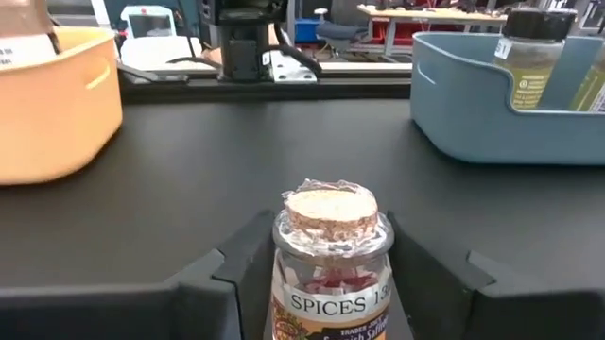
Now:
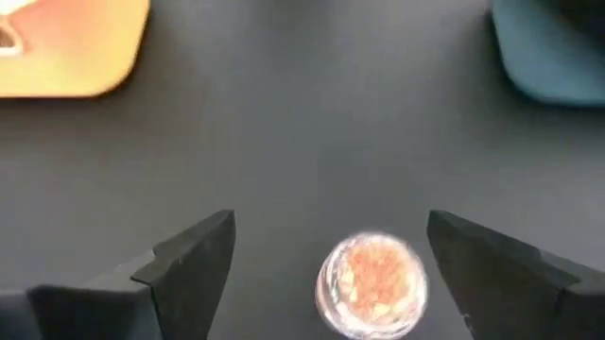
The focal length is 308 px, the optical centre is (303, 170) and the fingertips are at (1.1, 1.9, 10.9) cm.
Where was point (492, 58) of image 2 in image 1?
[423, 143]
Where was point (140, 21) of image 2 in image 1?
[109, 132]
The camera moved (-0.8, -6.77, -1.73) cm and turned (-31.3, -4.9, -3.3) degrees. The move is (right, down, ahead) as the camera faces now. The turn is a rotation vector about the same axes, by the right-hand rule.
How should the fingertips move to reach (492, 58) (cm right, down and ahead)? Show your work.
Match in image 1: (423, 143)
Lens distortion: small
Without the rotation = (423, 143) rotated by (31.3, 4.9, 3.3) degrees = (495, -52)
Shift in y = -52 − 58 = -110 px
Pixels from centre = -52 − 170 = -222 px
Depth = (focal length × move down − pixels from centre × move ahead) ÷ shift = (308 × (-6.77) − (-222) × (-1.73)) ÷ (-110) = (-2085.16 − 384.06) ÷ (-110) = -2469.22 ÷ (-110) = 22.4 cm
Right of the camera ≈ 13.9 cm
Down from the camera ≈ -8.4 cm
Offset = (right, down, depth) − fingertips = (13.9, -8.4, 22.4) − (1.1, 1.9, 10.9) = (12.8, -10.3, 11.5) cm
Between the fingers? no
